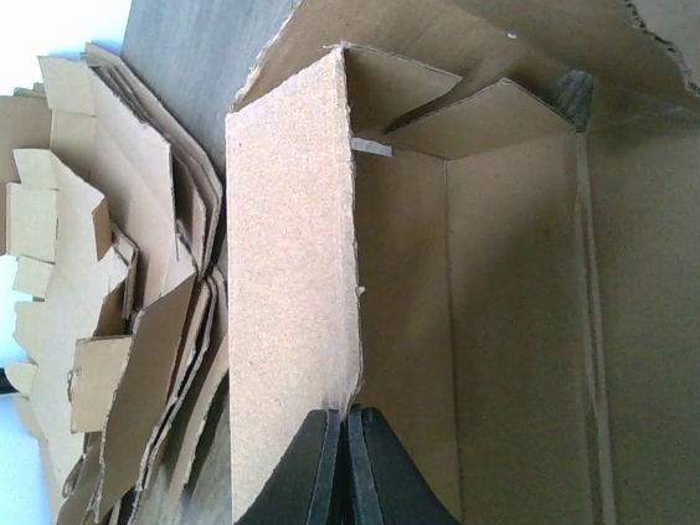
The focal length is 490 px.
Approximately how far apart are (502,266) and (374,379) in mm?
59

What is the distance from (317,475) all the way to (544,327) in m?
0.113

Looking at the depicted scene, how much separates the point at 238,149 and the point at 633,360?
0.122 m

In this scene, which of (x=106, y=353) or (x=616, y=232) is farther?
(x=106, y=353)

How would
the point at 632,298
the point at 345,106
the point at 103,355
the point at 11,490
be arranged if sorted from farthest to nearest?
the point at 11,490 → the point at 103,355 → the point at 632,298 → the point at 345,106

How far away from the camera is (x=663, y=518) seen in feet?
0.428

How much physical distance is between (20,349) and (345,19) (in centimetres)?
80.0

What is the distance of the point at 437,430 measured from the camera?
6.72 inches

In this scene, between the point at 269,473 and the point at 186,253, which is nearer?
the point at 269,473

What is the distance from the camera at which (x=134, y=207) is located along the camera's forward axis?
1.377 ft

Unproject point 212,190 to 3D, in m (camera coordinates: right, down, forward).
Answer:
(-0.085, -0.044, 0.299)

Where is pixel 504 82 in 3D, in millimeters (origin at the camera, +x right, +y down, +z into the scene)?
(39, -46, 123)

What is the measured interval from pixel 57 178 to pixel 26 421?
38.4cm

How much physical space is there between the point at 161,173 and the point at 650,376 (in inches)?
12.63

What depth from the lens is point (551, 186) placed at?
0.507 ft

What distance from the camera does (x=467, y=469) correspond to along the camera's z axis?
0.176 m

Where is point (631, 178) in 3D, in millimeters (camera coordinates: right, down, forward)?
(80, -24, 138)

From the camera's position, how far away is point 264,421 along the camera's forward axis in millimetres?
110

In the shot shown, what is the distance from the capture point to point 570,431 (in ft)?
0.490

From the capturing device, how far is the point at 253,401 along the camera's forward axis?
0.114 metres

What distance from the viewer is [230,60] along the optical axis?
320 millimetres

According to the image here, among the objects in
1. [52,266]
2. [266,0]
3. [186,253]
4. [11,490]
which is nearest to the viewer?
[266,0]

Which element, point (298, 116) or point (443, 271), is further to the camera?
point (443, 271)
